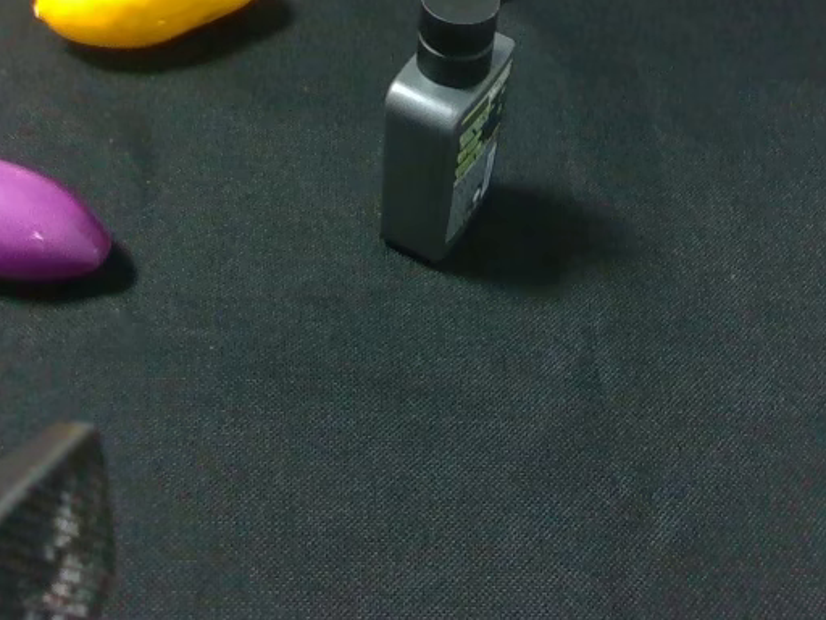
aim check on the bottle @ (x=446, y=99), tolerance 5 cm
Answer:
yep
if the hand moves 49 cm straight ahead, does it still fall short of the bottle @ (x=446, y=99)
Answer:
nope
